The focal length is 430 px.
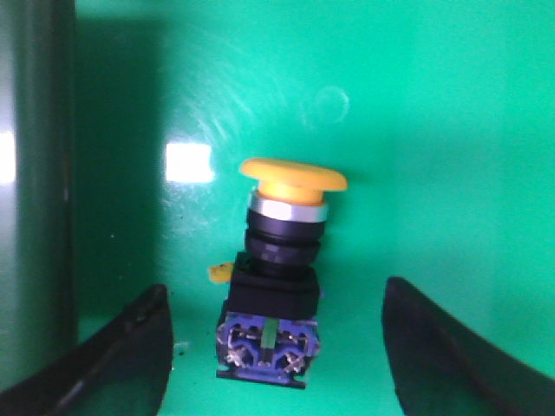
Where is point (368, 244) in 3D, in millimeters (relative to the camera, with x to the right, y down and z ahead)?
(40, 20, 180)

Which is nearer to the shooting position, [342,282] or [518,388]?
[518,388]

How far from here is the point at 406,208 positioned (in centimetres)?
18.0

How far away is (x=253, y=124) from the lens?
174 millimetres

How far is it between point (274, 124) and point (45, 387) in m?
0.127

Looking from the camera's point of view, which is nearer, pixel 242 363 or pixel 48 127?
pixel 48 127

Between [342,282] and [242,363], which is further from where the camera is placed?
[342,282]

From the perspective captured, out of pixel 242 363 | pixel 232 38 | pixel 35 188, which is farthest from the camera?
pixel 232 38

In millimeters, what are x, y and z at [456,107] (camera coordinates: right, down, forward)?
(76, -38, 179)

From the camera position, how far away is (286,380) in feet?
0.502

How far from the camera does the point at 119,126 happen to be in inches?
6.69

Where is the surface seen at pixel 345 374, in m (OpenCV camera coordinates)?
(0.030, 0.075, 0.183)

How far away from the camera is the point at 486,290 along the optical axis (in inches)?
7.25

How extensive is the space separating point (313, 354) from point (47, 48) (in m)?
0.125

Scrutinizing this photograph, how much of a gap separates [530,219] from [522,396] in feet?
0.463

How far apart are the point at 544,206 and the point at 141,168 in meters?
0.169

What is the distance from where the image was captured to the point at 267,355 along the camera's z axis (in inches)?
6.02

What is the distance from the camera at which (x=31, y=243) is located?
0.107 meters

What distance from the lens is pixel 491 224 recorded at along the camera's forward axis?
18.2 cm

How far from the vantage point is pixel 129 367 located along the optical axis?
0.275ft

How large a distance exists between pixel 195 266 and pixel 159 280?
15 mm

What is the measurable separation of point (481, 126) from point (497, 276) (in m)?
0.064

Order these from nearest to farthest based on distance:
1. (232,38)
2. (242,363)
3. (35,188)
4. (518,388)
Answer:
1. (518,388)
2. (35,188)
3. (242,363)
4. (232,38)
